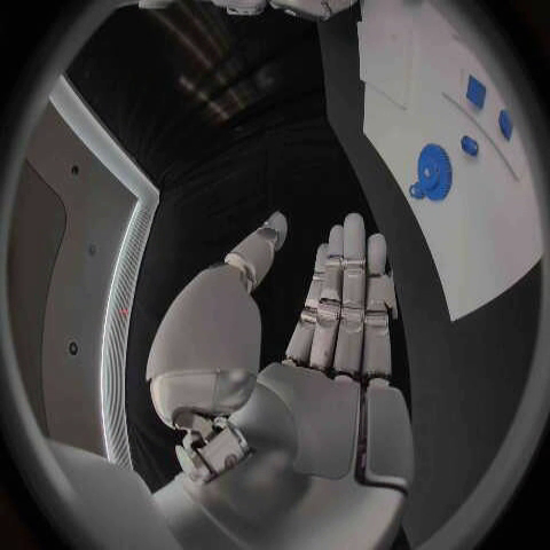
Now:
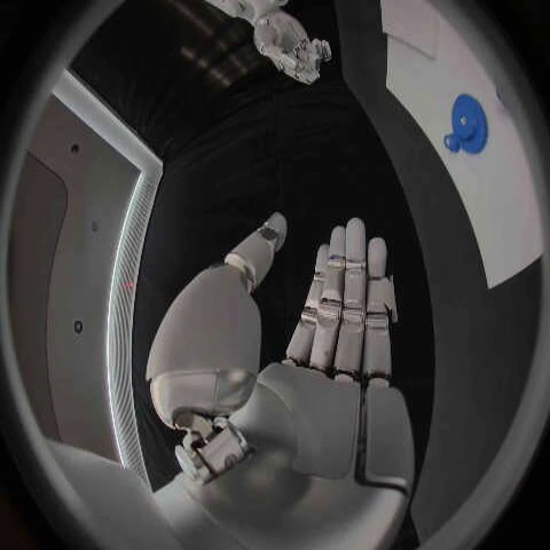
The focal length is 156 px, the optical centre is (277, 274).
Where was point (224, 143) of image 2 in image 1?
[220, 178]
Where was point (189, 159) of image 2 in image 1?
[186, 190]
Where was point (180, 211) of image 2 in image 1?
[176, 243]
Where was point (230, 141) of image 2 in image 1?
[227, 176]
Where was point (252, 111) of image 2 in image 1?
[249, 146]
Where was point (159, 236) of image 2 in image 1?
[155, 265]
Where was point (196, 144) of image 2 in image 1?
[193, 175]
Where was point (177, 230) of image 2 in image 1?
[172, 263]
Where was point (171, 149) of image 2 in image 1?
[167, 180]
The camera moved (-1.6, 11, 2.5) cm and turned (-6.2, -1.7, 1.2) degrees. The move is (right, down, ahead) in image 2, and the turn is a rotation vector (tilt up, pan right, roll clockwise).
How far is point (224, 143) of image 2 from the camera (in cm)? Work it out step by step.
In image 1: (220, 178)
Lens distortion: too large to triangulate
Estimated depth ≈ 107.8 cm
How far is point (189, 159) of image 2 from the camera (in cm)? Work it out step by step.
In image 1: (186, 190)
Lens distortion: too large to triangulate
Estimated depth ≈ 119.4 cm
